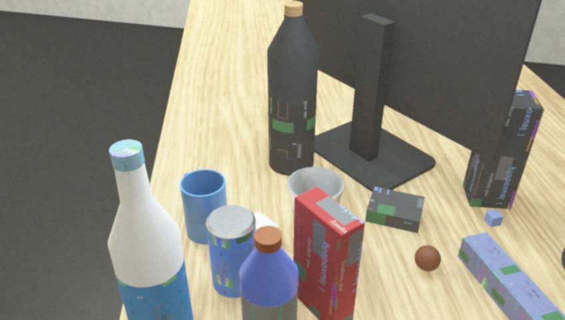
Would the ball located at <427, 258> be more than 90 cm from the camera in this shot? Write 1 for yes and 0 for no.
0

Pick the nearer of the bottle located at <146, 245> and pixel <198, 228>.
bottle located at <146, 245>

Kindly provide the distance between pixel <38, 177> and the box located at <510, 159>. Use centimetres. Number only.
222.4

how far is pixel <524, 167> from the ball located at <427, 258> in real life
Use centimetres. Number only.
24.2

What's the depth to the box located at <510, 159>? Use centimetres. Number only.
81.2

the depth at pixel <318, 147>? Use centimetres. Number only.
101.2

